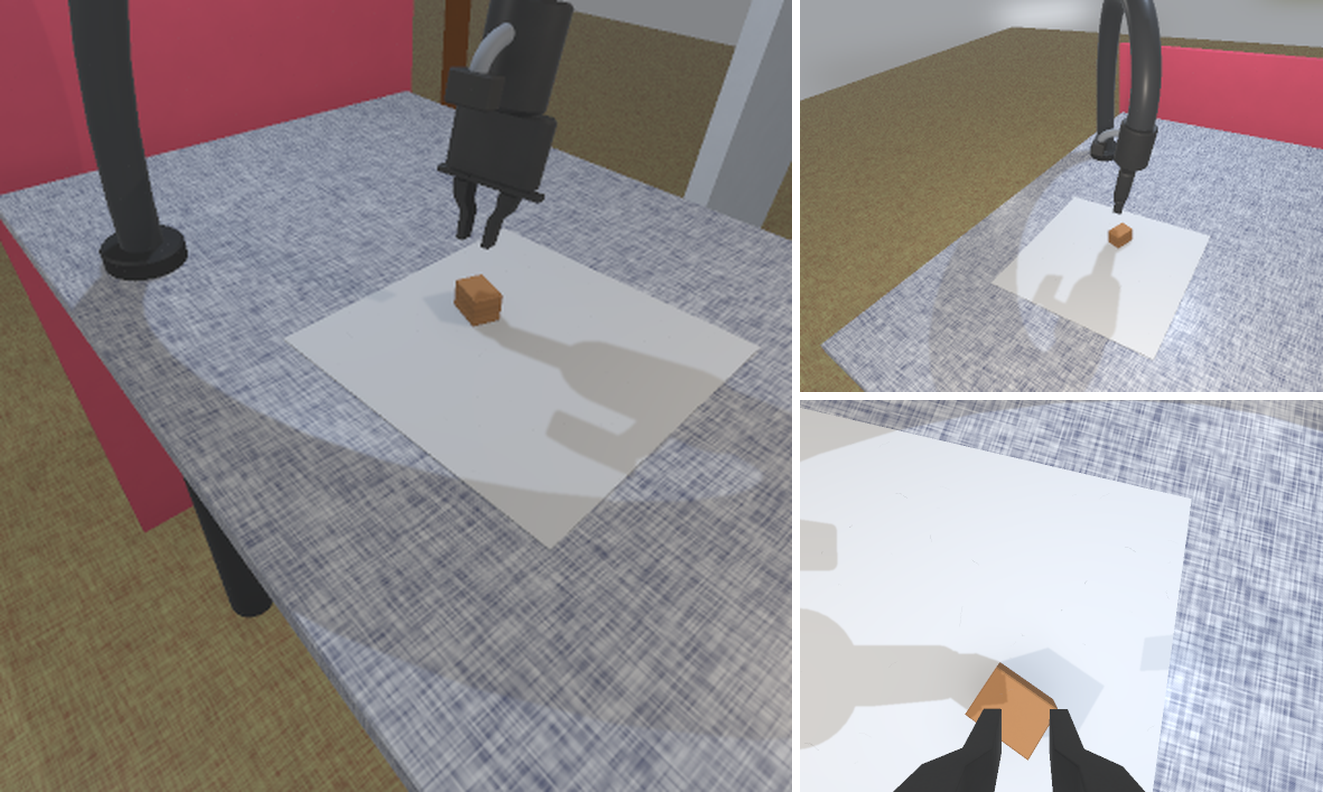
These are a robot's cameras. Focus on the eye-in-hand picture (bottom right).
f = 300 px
the block at column 1016, row 709 distance along gripper axis: 47 millimetres
L/R offset from the gripper to the block at column 1016, row 709: left: 6 millimetres
